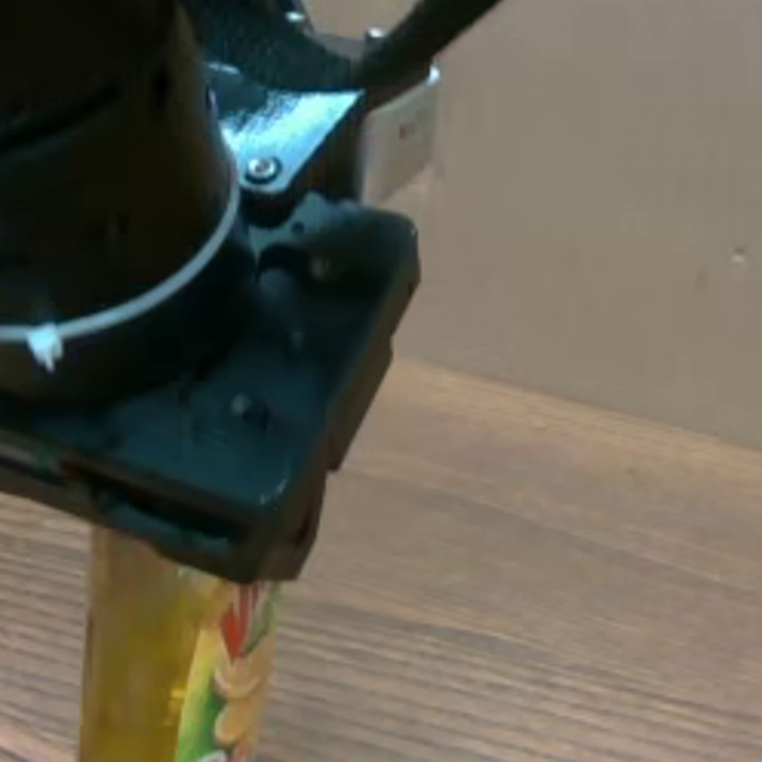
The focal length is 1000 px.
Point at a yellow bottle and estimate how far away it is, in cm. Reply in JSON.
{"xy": [182, 625], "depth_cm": 22.6}
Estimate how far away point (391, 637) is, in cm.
40.0
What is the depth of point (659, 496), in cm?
54.3
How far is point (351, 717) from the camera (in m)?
0.356
